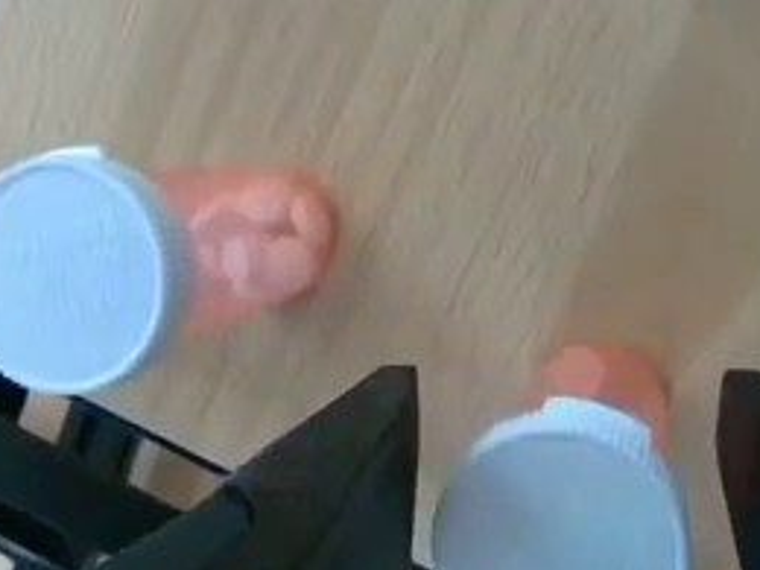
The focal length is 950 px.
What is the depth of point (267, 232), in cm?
15.1
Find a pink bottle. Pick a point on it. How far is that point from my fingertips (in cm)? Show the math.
Where the fingertips would meet: at (587, 416), depth ≈ 11.0 cm
Pink bottle: at (553, 521), depth ≈ 9.4 cm
Forward = object depth − fingertip depth = 9.4 − 11.0 = -1.6 cm
Right of the fingertips ≈ -0.5 cm
Down from the fingertips ≈ 0.8 cm
Total distance = √(forward² + right² + down²) = √((-1.6)² + (-0.5)² + 0.8²) = 1.9 cm
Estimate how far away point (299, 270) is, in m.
0.153
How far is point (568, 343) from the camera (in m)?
0.154
